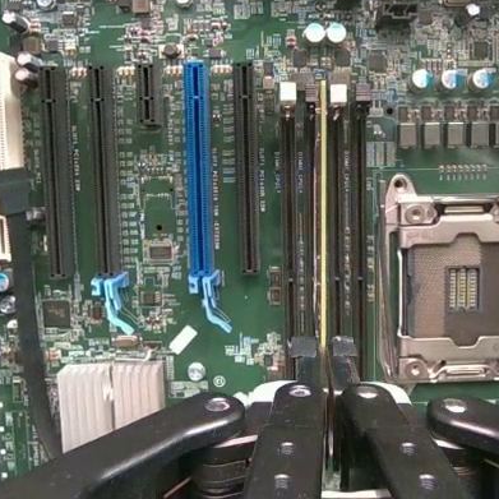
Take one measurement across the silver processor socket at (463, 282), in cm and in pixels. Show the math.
Physical span ≈ 8.4 cm
Endpoints: (463, 197), (463, 380)
Apparent span = 380 - 197 = 183 px
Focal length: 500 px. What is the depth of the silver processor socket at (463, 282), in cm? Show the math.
Distance = focal length × physical span / apparent span = 500 × 8.4 / 183 = 23.0 cm
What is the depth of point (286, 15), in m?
0.219
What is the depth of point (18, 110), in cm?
21.4
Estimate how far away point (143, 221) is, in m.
0.223
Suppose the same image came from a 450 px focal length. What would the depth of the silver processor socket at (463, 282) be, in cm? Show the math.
Distance = focal length × physical span / apparent span = 450 × 8.4 / 183 = 20.7 cm
